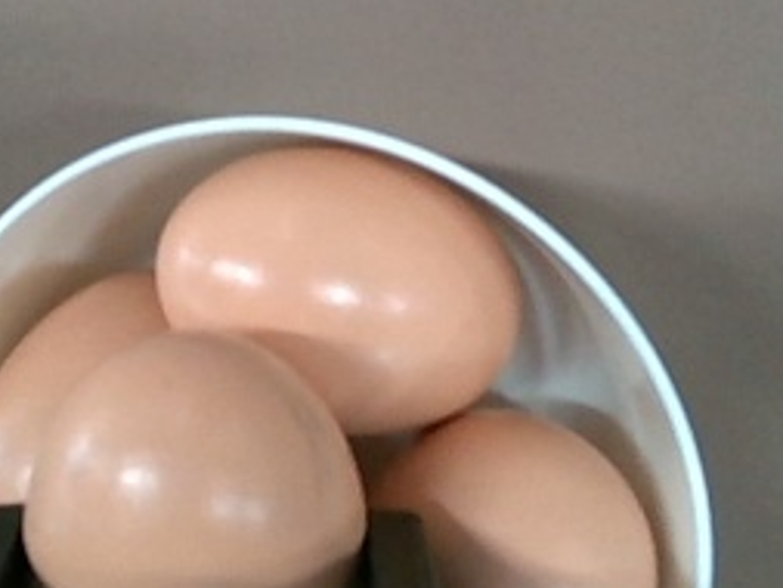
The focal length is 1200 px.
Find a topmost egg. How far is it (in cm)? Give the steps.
Position in the image: (369, 273)
Edge pixels: (198, 187), (500, 370)
Size in the image = √((500 − 198)² + (370 − 187)²) = 353 px
Real size ≈ 4.9 cm
Depth = focal length × real size / size in the image = 1200 × 4.9 / 353 = 16.7 cm
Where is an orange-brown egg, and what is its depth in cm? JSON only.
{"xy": [540, 536], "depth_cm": 15.7}
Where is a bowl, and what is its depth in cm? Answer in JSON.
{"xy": [589, 369], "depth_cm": 18.2}
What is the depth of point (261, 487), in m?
0.14
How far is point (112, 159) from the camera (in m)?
0.18
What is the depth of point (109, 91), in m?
0.22
